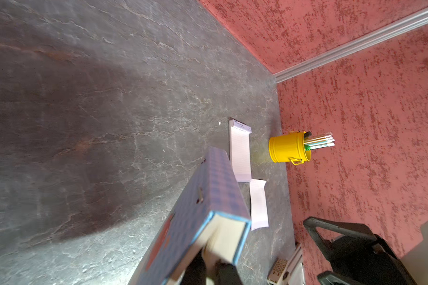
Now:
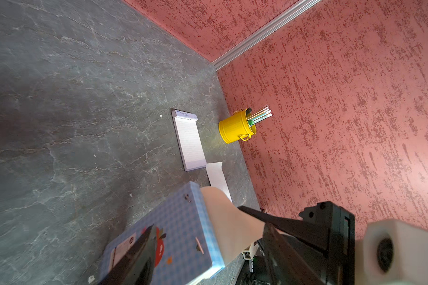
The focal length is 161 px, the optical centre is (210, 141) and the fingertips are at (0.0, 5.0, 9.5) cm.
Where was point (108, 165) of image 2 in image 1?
[172, 161]
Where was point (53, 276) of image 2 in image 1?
[119, 247]
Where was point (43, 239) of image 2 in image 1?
[118, 213]
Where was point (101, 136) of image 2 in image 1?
[171, 134]
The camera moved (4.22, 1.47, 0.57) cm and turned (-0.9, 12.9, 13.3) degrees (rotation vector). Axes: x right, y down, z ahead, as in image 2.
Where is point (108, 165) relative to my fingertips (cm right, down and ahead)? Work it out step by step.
Match in image 1: (172, 161)
Lens distortion: small
With the camera's turn undone = (172, 161) rotated by (0.9, -12.9, -13.3) degrees = (137, 173)
Shift in x = 137 - 108 = 29 px
Pixels from centre = 137 - 210 = -73 px
Depth = (focal length * move right - pixels from centre * move ahead) / shift = (161 * 4.22 - (-73) * 0.57) / 29 = (679.42 - (-41.61)) / 29 = 721.03 / 29 = 24.9 cm
Right of the camera ~ -15.7 cm
Down from the camera ~ 3.4 cm
Offset = (right, down, depth) - fingertips = (-15.7, 3.4, 24.9) - (0.0, 5.0, 9.5) = (-15.7, -1.6, 15.4) cm
Between the fingers? no
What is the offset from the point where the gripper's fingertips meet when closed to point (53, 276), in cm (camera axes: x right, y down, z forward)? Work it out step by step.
Match in image 1: (119, 247)
Lens distortion: small
With the camera's turn undone = (119, 247) rotated by (0.9, -12.9, -13.3) degrees = (98, 284)
Shift in x = 98 - 53 = 45 px
Pixels from centre = 98 - 210 = -112 px
Depth = (focal length * move right - pixels from centre * move ahead) / shift = (161 * 4.22 - (-112) * 0.57) / 45 = (679.42 - (-63.84)) / 45 = 743.26 / 45 = 16.5 cm
Right of the camera ~ -16.1 cm
Down from the camera ~ 13.1 cm
Offset = (right, down, depth) - fingertips = (-16.1, 13.1, 16.5) - (0.0, 5.0, 9.5) = (-16.1, 8.1, 7.0) cm
Between the fingers? no
